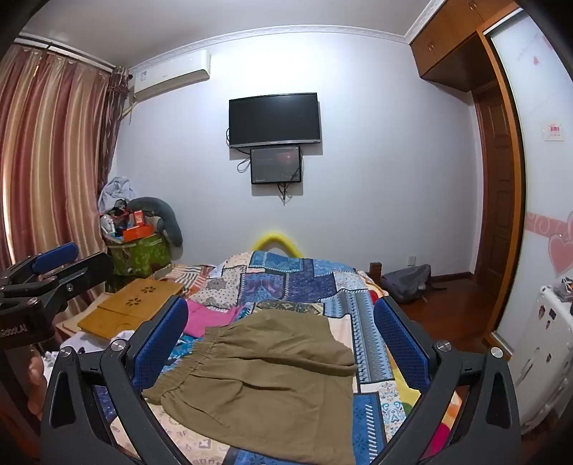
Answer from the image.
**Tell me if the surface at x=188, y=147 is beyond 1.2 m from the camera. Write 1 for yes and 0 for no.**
1

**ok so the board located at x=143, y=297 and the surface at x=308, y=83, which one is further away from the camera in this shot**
the surface at x=308, y=83

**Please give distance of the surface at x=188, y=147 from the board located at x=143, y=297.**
1.41 m

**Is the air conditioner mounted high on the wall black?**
No, the air conditioner is white.

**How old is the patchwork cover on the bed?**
I can't tell the age of the patchwork cover from the photo.

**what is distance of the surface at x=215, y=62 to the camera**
1.53 m

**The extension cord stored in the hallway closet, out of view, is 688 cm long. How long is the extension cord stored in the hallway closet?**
The extension cord in the hallway closet is 688 cm long.

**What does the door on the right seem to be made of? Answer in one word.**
Wood

